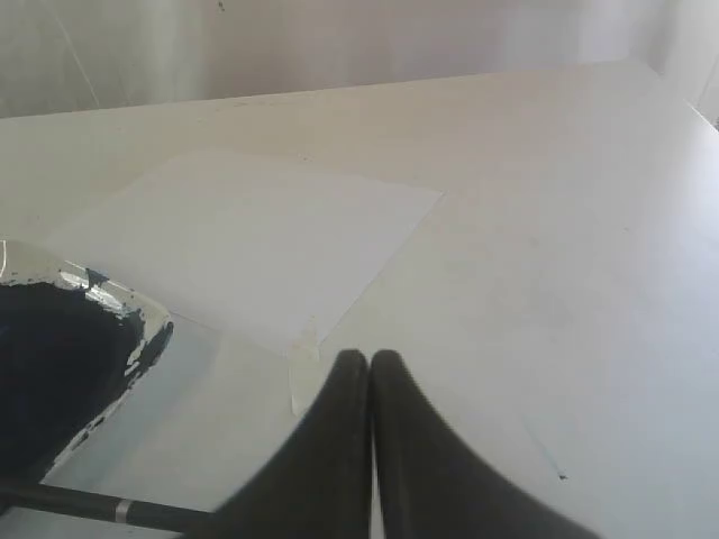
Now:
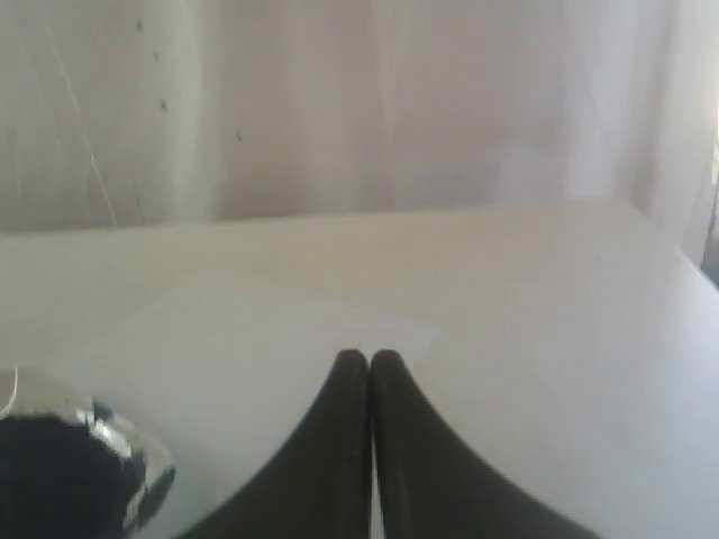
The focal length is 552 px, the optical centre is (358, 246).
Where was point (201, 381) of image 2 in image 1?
[196, 249]
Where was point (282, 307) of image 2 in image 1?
[275, 178]
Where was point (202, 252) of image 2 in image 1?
[190, 128]
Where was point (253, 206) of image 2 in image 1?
[241, 83]
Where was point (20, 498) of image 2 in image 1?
[20, 357]
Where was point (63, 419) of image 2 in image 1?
[57, 286]
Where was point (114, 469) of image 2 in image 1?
[112, 326]
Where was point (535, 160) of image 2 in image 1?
[542, 20]
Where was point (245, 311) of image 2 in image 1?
[237, 184]
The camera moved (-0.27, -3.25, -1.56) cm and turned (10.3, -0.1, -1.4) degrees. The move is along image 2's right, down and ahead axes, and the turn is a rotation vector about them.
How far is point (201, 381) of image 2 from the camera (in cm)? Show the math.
Match in image 1: (196, 249)
Lens distortion: small
With the camera's turn undone = (196, 249) rotated by (-10.3, 0.1, 1.4) degrees = (193, 345)
Disparity in y = 345 − 381 = -36 px
Pixels from centre = 345 − 246 = 99 px
Depth = (focal length × move down − pixels from centre × move ahead) ÷ disparity = (552 × (-3.25) − 99 × (-1.56)) ÷ (-36) = (-1794 − (-154.44)) ÷ (-36) = -1639.56 ÷ (-36) = 45.5 cm
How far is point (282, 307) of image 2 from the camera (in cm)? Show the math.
Match in image 1: (275, 178)
Lens distortion: small
With the camera's turn undone = (275, 178) rotated by (-10.3, 0.1, 1.4) degrees = (277, 276)
Disparity in y = 276 − 307 = -31 px
Pixels from centre = 276 − 246 = 30 px
Depth = (focal length × move down − pixels from centre × move ahead) ÷ disparity = (552 × (-3.25) − 30 × (-1.56)) ÷ (-31) = (-1794 − (-46.8)) ÷ (-31) = -1747.2 ÷ (-31) = 56.4 cm
